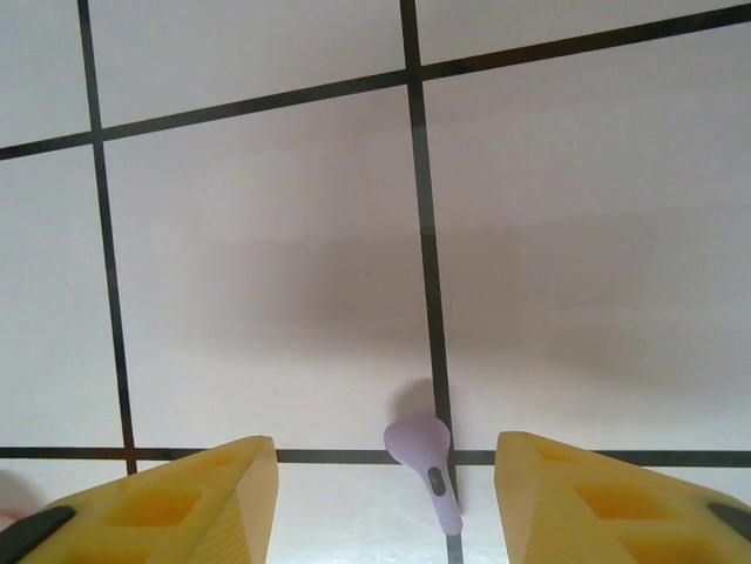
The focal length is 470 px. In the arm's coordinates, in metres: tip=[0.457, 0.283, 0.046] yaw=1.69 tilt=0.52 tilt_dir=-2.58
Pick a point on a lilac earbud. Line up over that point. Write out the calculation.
Lilac earbud: at (418, 441)
Where the gripper would land: (412, 416)
Gap right in the picture ≈ 0.001 m
Gap up in the picture ≈ -0.006 m
Picture right, in the arm's axes = (cos(yaw), sin(yaw)) = (cos(1.69), sin(1.69)) = (-0.119, 0.993)
Picture up, in the arm's axes = (-sin(yaw), cos(yaw)) = (-0.993, -0.119)
Move = gap right * picture right + gap up * picture up = 0.001 * (-0.119, 0.993) + (-0.006) * (-0.993, -0.119) = (0.006, 0.002) m
Target = tip + move = (0.457, 0.283) + (0.006, 0.002) = (0.463, 0.285) m
Distance to move = sqrt(0.006^2 + 0.002^2) = 0.006 m
Already lined up (within 0.02 m)? 0.006 < 0.02, so yes
